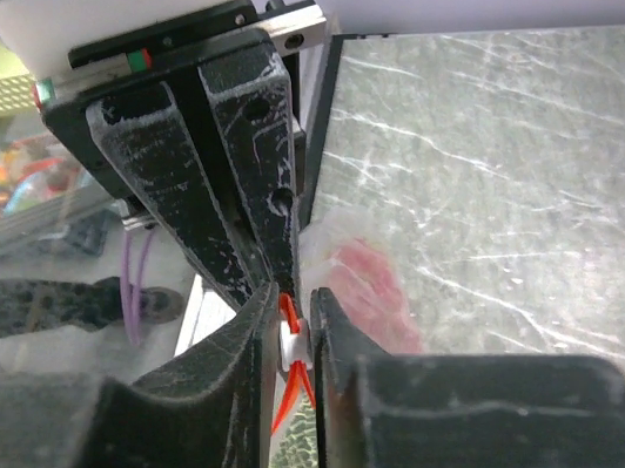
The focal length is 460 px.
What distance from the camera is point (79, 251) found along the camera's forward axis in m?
0.585

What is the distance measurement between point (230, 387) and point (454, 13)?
62.5cm

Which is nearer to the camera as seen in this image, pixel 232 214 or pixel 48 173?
pixel 232 214

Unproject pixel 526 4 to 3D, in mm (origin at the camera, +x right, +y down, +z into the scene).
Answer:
(258, -277, 550)

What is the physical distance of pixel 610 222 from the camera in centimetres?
43.3

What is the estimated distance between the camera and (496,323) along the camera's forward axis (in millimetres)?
422

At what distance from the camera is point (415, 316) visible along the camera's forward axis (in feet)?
1.450

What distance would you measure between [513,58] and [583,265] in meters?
0.258

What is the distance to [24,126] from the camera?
0.700m

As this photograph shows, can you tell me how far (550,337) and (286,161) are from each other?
0.366m

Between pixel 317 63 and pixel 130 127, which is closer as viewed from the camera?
pixel 130 127

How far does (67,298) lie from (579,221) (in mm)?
578

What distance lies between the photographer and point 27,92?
63.0 centimetres

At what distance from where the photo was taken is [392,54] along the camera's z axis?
57.5 centimetres

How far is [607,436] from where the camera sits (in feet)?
0.103

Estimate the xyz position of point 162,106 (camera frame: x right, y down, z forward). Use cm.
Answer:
(-3.7, -3.2, 11.4)

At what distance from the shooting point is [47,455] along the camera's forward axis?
0.031 metres

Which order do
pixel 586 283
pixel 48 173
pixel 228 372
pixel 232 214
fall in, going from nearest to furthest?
pixel 228 372, pixel 232 214, pixel 586 283, pixel 48 173

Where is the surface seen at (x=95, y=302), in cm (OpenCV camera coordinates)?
(-26.0, 8.2, 55.2)

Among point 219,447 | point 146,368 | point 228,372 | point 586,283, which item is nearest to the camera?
point 219,447

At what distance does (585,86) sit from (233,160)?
50.4 centimetres

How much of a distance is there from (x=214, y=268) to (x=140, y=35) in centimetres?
6.9

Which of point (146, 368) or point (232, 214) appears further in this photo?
point (146, 368)
